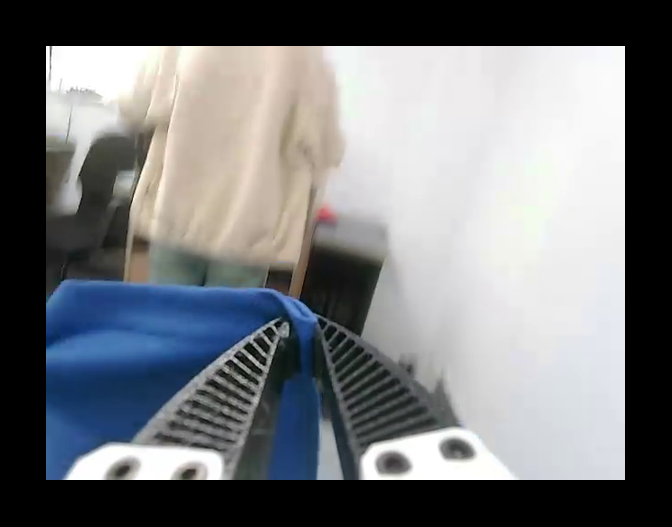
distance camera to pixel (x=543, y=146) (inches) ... 46.8
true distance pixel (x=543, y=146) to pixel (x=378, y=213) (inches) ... 29.2
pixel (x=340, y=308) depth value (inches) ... 67.7
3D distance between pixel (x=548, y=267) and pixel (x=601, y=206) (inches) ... 7.5
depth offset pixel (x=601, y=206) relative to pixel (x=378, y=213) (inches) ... -34.8
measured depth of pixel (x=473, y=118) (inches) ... 61.9
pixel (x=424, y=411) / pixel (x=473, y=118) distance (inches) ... 65.8
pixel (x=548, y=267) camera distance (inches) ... 40.6
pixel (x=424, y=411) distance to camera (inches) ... 3.5
